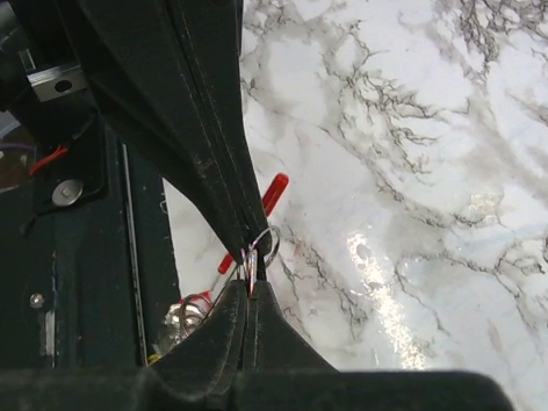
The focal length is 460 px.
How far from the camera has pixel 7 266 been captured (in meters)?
0.377

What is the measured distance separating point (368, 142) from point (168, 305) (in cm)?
19.9

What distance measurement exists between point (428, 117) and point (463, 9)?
138mm

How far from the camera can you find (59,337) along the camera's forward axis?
1.073ft

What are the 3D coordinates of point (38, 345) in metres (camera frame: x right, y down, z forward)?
(-0.172, 0.103, 0.325)

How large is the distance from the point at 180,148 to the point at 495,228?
0.242 metres

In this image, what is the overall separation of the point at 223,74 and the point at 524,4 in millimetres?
398

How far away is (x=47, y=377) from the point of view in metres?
0.034

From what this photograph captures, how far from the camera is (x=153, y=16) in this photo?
11.7 cm

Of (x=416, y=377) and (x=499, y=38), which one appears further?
(x=499, y=38)

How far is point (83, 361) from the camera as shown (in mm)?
314

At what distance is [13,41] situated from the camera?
34.3 centimetres

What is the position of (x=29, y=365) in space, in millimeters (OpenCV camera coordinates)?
(-176, 115, 318)

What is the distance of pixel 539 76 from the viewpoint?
1.194 ft

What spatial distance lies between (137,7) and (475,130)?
11.78 inches

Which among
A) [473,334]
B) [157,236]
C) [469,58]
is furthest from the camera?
[469,58]

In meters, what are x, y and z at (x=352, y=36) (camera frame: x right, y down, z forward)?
(0.075, -0.161, 0.445)

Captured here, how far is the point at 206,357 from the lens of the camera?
3.33 inches

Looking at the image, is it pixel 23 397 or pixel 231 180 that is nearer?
pixel 23 397

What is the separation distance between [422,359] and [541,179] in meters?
0.153

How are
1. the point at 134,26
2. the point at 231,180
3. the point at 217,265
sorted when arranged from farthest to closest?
the point at 217,265
the point at 231,180
the point at 134,26

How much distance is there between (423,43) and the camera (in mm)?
416

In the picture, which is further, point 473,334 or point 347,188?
point 347,188
